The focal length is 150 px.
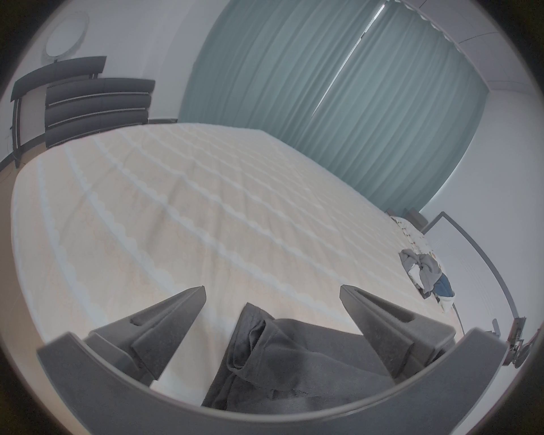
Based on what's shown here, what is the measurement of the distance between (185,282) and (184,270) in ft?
0.04

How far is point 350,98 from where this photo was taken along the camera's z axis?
1042mm

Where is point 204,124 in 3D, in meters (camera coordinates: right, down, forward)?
(-0.312, -0.437, 0.584)

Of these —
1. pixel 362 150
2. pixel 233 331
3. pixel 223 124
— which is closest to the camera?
pixel 233 331

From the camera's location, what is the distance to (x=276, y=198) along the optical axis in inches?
13.97

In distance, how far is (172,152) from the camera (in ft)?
0.97

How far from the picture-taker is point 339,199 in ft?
2.10

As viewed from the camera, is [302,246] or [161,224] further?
[302,246]

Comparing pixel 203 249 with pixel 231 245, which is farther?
pixel 231 245

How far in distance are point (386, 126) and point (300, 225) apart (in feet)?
5.18

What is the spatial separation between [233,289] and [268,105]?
166.3 cm

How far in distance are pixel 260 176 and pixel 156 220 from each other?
300mm

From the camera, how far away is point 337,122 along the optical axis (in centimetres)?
119.4

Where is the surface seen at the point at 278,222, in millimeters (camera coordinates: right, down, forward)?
(15, 9, 289)

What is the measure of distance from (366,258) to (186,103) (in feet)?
7.63

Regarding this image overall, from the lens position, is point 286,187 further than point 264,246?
Yes

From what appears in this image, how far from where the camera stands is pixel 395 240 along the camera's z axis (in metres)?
0.68

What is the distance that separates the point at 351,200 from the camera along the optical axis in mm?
775

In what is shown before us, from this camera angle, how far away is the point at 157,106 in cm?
118.5

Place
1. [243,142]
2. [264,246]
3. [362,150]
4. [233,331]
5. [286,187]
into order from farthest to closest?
1. [362,150]
2. [243,142]
3. [286,187]
4. [264,246]
5. [233,331]

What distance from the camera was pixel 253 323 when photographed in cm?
13.2

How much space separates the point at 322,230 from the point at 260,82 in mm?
1647

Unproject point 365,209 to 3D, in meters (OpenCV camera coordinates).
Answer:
(0.581, -0.051, 0.808)
